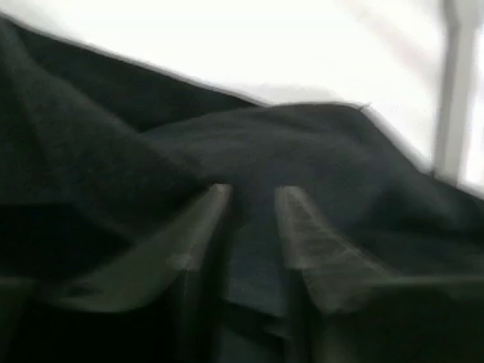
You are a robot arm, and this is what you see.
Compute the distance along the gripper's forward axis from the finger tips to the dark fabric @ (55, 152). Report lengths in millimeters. 29 mm
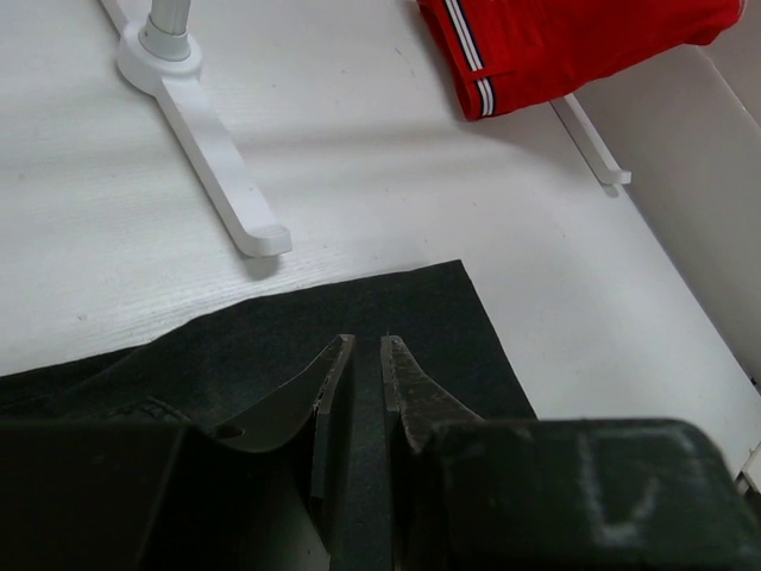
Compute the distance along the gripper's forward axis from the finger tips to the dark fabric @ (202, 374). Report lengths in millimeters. 35 mm
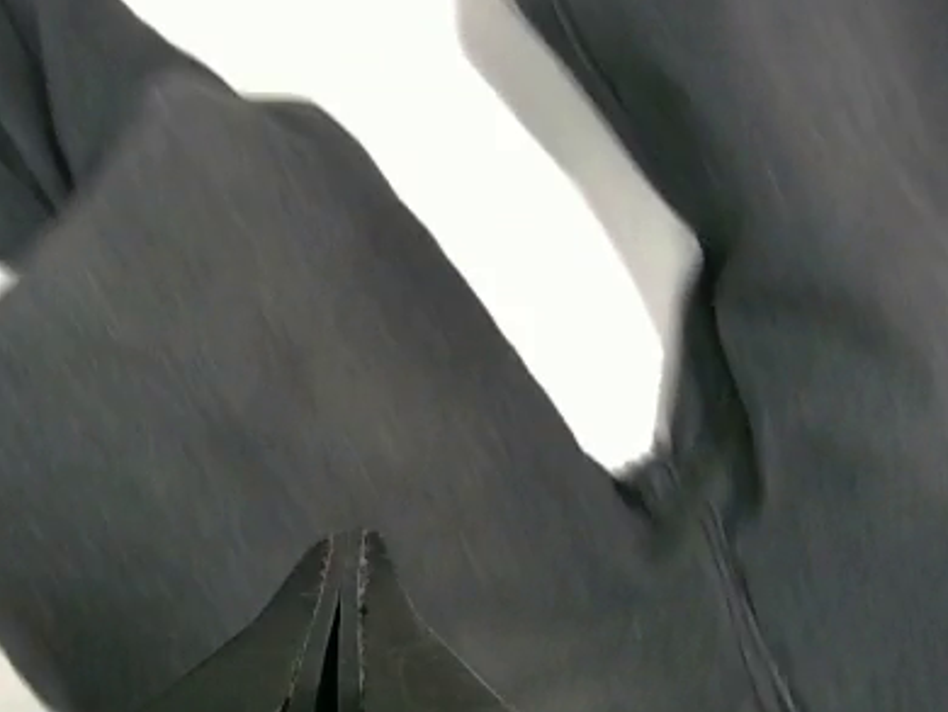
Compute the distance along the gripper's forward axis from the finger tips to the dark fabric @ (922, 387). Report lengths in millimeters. 109 mm
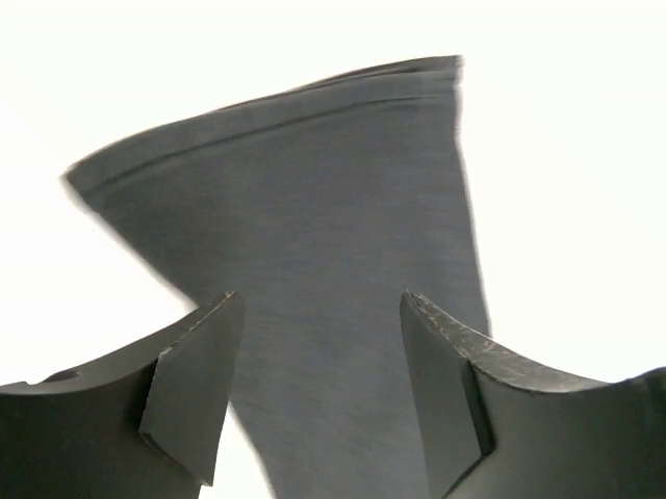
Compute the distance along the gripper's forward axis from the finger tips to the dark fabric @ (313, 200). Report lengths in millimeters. 96 mm
